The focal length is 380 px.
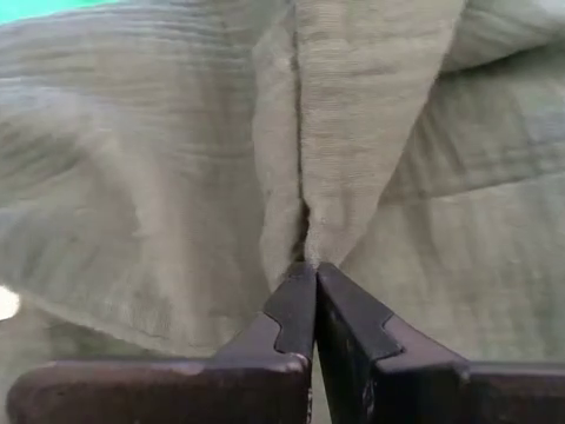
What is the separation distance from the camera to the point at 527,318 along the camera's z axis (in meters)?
0.121

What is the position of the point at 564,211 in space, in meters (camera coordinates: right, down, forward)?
(0.092, 0.000, 0.127)

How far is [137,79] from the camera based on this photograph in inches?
5.44

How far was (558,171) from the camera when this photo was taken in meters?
0.130

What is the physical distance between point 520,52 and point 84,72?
16.0cm

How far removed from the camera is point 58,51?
0.450 ft

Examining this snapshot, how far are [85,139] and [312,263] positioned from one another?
0.090m

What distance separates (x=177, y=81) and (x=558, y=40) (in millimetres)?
133

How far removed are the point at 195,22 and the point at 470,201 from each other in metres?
0.119

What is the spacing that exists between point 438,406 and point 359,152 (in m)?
0.086

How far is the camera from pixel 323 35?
10.9cm

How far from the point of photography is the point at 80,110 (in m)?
0.133

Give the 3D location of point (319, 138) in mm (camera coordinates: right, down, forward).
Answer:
(10, -21, 110)

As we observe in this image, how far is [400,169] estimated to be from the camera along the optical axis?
0.137 m

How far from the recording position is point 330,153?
0.112 metres

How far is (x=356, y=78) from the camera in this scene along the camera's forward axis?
0.112m

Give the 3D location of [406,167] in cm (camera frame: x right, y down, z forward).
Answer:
(4.4, -1.6, 13.7)
